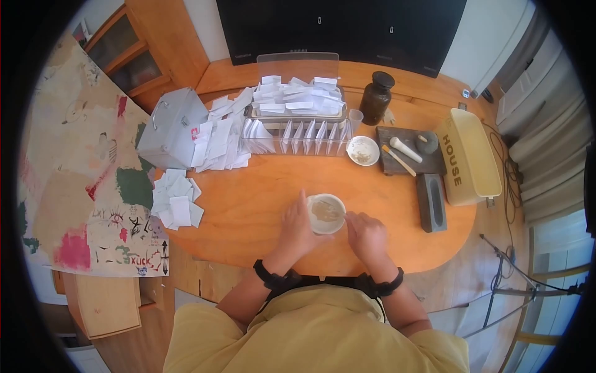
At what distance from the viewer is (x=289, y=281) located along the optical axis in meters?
0.385

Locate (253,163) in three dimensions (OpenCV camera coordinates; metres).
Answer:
(-0.157, -0.075, 0.532)

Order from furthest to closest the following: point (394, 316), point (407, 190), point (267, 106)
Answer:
1. point (407, 190)
2. point (267, 106)
3. point (394, 316)

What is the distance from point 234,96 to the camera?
0.610 metres

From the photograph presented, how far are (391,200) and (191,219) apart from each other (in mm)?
569

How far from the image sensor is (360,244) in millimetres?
341

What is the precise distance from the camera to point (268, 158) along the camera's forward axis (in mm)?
533

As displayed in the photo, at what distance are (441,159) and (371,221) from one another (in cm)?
36.4

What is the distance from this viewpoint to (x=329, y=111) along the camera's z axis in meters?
0.489

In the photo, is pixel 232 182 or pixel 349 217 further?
pixel 232 182

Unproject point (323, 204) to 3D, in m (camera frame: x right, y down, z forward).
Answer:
(0.041, 0.038, 0.478)

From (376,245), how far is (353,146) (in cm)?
30.5

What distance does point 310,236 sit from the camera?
0.386m

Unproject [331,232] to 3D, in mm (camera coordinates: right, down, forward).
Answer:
(56, 102, 442)

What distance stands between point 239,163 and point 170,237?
1.094 ft

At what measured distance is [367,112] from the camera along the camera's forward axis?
1.726ft

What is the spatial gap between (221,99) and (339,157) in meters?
0.483

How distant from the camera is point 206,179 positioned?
0.522 meters

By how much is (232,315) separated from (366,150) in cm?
53.9

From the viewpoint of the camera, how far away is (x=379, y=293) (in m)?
0.349

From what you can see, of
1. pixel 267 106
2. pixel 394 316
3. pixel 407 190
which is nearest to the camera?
pixel 394 316

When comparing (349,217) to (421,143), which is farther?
(421,143)

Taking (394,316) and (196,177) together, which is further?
(196,177)
